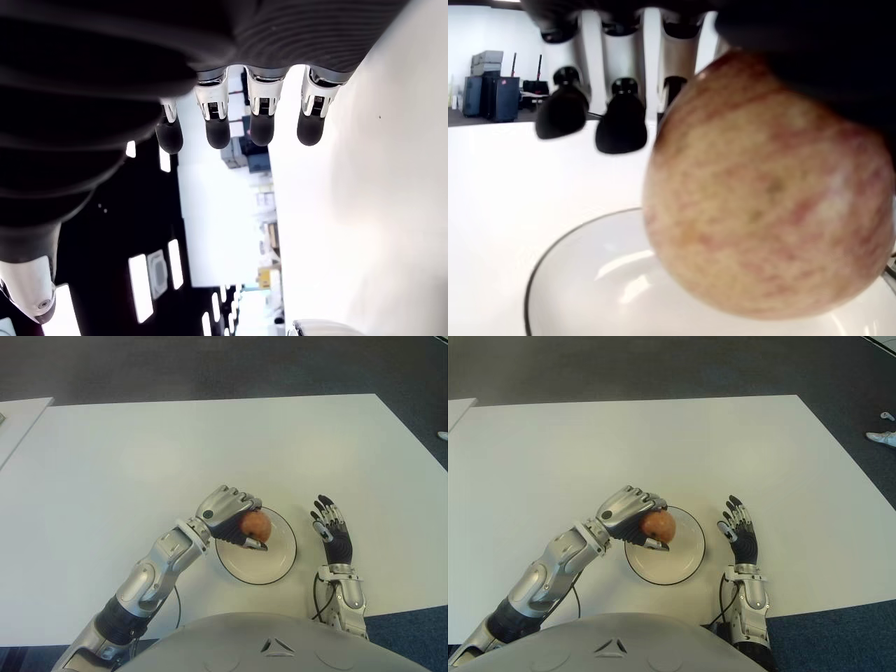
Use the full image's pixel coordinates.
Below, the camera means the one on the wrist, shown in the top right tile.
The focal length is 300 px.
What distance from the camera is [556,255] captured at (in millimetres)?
127

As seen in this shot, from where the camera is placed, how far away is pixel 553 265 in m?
0.122

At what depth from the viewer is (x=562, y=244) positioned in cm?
13.3
